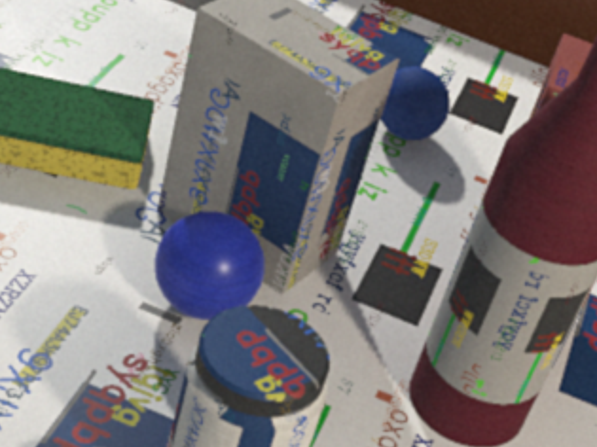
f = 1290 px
Prompt: Can you tell how far the sponge at (x=63, y=127) is from the camera?
a) 193.3 cm
b) 87.5 cm
c) 130.1 cm
Response: b)

Prompt: Identify the one closer to the camera: point (x=296, y=190) or the jar at (x=243, y=427).
a) the jar at (x=243, y=427)
b) point (x=296, y=190)
Response: a)

Prompt: Please determine whether the box at (x=275, y=125) is closer to the camera than point (x=88, y=12).
a) Yes
b) No
Response: a)

Prompt: Could you estimate how far the ball at (x=209, y=264) is from the camera?
a) 129.9 cm
b) 76.1 cm
c) 221.6 cm
d) 378.2 cm
Response: b)

Prompt: Depth order question: does point (x=247, y=288) come after point (x=245, y=345) going away from the camera?
a) No
b) Yes
Response: b)

Prompt: So how far away from us is point (x=438, y=319) in this picture?
a) 75.4 cm
b) 114.3 cm
Response: a)

